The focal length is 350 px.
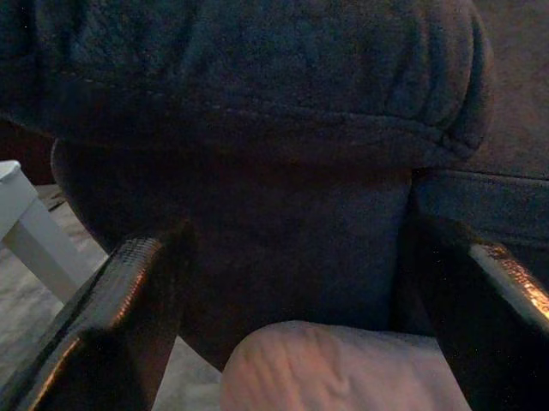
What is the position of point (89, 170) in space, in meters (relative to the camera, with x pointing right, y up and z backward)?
(-0.101, 0.019, -0.188)

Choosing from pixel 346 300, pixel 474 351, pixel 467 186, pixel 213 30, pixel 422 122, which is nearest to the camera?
pixel 474 351

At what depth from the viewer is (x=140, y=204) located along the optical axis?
0.680ft

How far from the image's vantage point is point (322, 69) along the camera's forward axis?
0.126 m

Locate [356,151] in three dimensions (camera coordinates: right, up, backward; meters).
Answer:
(0.036, 0.024, -0.156)

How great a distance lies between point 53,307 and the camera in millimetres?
738

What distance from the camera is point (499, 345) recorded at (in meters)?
0.063

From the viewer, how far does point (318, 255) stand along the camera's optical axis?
0.248 meters

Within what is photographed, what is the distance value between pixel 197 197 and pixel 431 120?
133 mm

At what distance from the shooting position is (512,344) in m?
0.060

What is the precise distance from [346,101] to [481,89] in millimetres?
64

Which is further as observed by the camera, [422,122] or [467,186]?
[467,186]

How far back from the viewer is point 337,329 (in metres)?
0.257

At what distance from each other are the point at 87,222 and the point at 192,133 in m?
0.131

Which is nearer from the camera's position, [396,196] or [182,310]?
[182,310]

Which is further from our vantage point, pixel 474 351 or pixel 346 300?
pixel 346 300

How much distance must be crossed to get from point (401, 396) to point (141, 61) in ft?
0.754

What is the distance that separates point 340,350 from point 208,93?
18.7 centimetres

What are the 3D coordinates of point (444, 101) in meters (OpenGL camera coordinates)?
(0.070, 0.043, -0.142)

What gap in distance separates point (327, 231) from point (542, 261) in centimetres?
14.6

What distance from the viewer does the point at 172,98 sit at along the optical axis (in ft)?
0.433

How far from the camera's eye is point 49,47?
0.120 meters

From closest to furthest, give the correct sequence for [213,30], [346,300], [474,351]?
[474,351] → [213,30] → [346,300]
